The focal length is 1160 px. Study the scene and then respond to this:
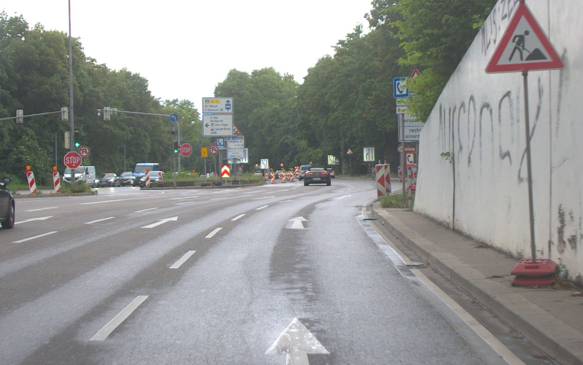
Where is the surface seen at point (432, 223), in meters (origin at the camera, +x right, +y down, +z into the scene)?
(2.85, 0.81, 23.44)

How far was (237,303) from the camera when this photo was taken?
1192 cm

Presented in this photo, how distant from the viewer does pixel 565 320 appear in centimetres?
974

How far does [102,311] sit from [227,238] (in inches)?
388

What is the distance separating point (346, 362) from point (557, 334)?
1762 mm

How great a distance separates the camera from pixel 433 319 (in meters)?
10.9

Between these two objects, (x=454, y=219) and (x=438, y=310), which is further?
(x=454, y=219)

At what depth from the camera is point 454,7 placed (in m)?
19.5

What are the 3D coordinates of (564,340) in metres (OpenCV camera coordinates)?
(2.05, 1.18, 8.73)

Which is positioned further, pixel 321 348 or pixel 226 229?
pixel 226 229

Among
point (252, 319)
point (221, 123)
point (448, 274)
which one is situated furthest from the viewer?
point (221, 123)

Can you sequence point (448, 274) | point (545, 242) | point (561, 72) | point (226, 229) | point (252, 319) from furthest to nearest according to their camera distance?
point (226, 229) → point (448, 274) → point (545, 242) → point (561, 72) → point (252, 319)

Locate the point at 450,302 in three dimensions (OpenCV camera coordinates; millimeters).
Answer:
(1658, 1247, 12095)

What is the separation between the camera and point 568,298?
11.0m

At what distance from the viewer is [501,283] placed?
1251 centimetres

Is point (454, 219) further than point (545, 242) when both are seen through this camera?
Yes

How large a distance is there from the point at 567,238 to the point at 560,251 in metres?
0.23

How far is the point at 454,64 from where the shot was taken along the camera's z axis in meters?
21.3

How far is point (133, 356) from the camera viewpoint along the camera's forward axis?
881 centimetres

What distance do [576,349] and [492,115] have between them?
9.28m

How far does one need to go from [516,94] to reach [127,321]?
7.22 metres

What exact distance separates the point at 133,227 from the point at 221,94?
5520 cm

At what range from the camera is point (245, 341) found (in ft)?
31.2
